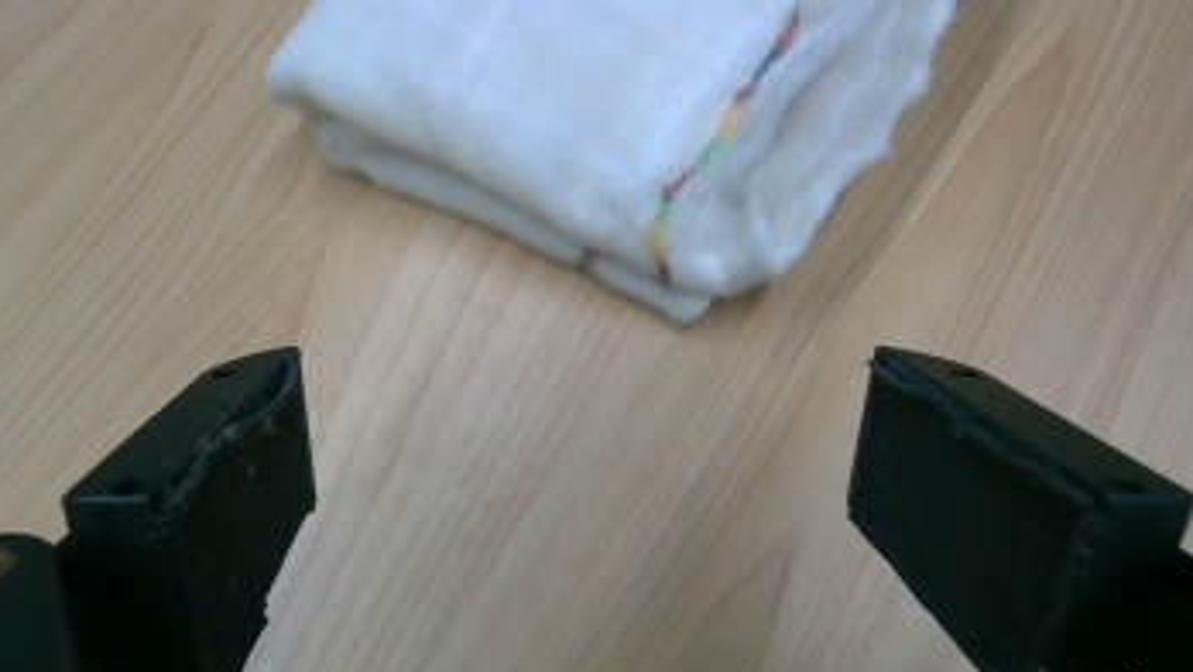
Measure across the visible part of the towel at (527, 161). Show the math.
Actual span: about 13.7 cm
Edge pixels: (330, 161), (875, 161)
Apparent span = 875 - 330 = 545 px
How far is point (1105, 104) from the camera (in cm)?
17.4
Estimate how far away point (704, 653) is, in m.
0.142
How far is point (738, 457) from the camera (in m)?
0.156
